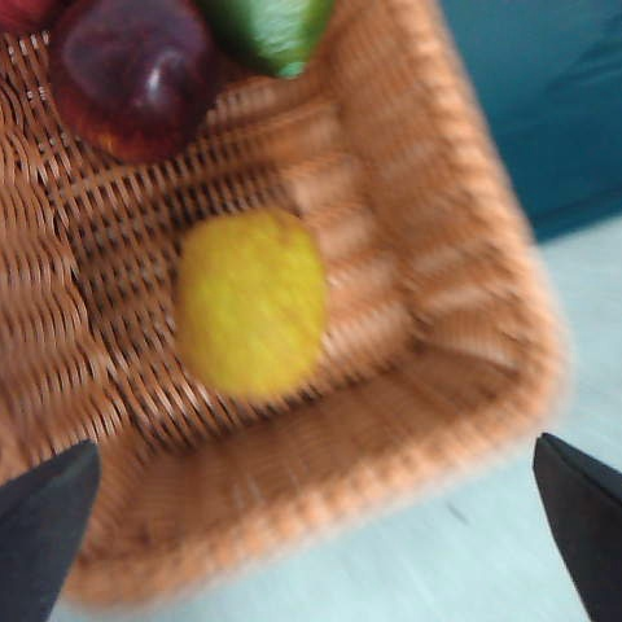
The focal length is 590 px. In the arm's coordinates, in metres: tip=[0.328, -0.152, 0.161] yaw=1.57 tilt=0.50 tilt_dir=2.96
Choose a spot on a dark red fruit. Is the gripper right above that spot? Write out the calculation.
Dark red fruit: pixel (135, 64)
Where the gripper would land: (296, 423)
Error right in the picture: about -0.057 m
Error up in the picture: about 0.124 m
Picture right, in the arm's axes = (cos(yaw), sin(yaw)) = (cos(1.57), sin(1.57)) = (0.001, 1.000)
Picture up, in the arm's axes = (-sin(yaw), cos(yaw)) = (-1.000, 0.001)
Move = error right * picture right + error up * picture up = -0.057 * (0.001, 1.000) + 0.124 * (-1.000, 0.001) = (-0.124, -0.057) m
New position = tip + move = (0.328, -0.152) + (-0.124, -0.057) = (0.204, -0.209) m
Length of the move = sqrt((-0.124)^2 + (-0.057)^2) = 0.136 m
Lined up (within 0.02 m)? 0.136 >= 0.02, so no
